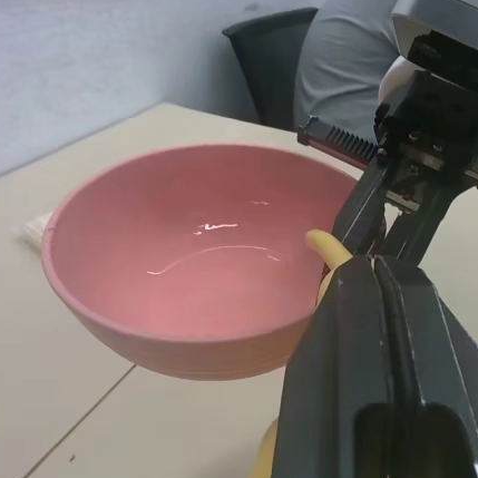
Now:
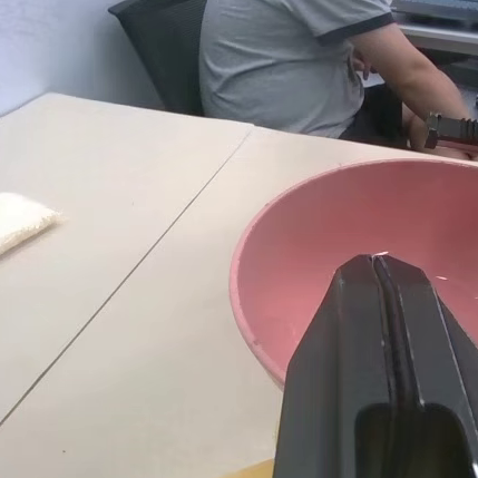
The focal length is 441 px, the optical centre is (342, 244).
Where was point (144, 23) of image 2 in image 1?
[251, 45]
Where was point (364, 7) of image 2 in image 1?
hidden
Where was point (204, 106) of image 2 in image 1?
[295, 124]
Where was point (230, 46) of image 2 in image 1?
[327, 69]
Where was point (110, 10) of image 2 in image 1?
[224, 32]
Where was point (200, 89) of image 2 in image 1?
[293, 108]
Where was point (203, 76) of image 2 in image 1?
[297, 96]
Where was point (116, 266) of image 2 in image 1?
hidden
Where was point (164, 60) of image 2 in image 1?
[264, 79]
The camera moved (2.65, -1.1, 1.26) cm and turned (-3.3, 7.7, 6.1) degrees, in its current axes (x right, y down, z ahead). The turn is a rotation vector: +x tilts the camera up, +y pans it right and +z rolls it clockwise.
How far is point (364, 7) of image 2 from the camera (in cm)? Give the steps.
Same point in image 1: hidden, so can't triangulate
Estimated depth ≈ 78.4 cm
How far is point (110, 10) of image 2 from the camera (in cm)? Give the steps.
Same point in image 1: (224, 32)
Lens distortion: too large to triangulate
Estimated depth ≈ 79.6 cm
